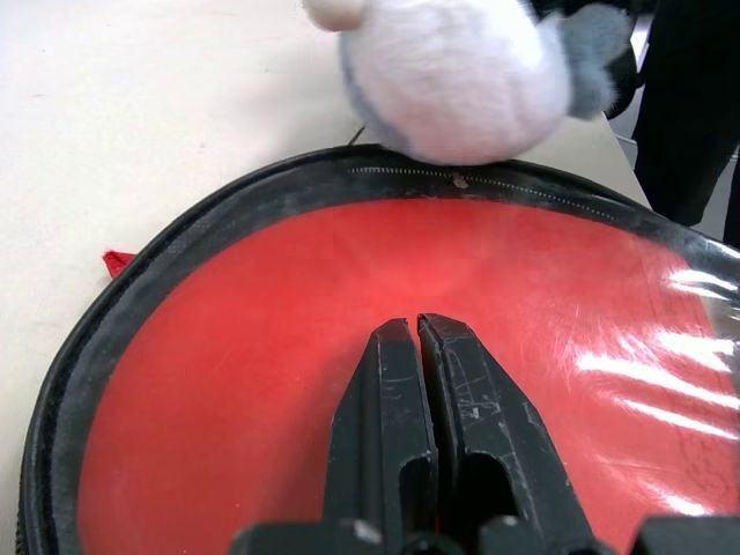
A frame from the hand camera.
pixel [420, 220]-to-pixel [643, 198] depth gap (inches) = 1
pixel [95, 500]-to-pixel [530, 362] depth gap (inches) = 1
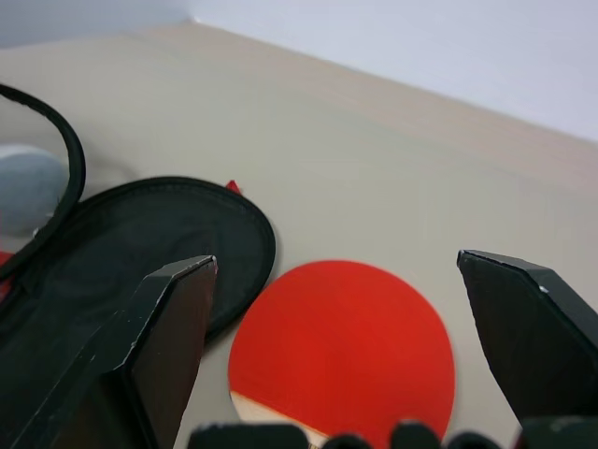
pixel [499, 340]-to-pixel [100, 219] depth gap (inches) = 9
